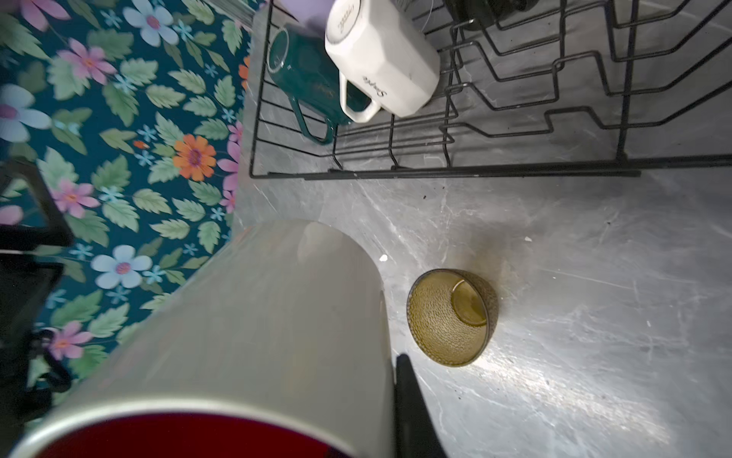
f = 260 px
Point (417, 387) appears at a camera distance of 0.08 m.
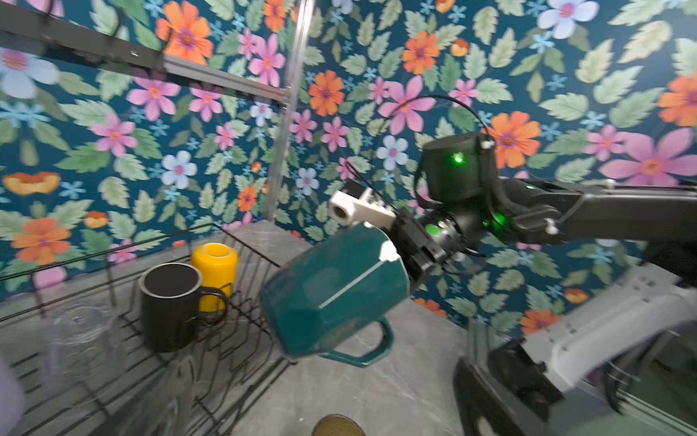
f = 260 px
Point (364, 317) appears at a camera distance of 0.20 m.
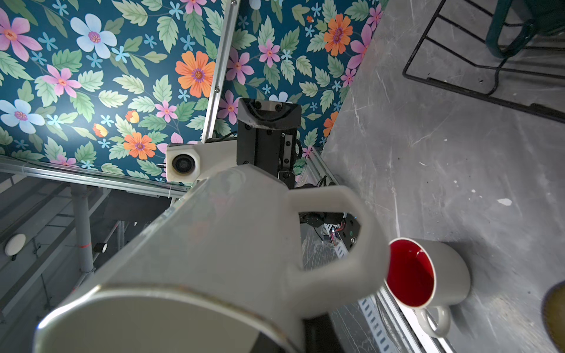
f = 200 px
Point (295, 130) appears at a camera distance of 0.23 m.
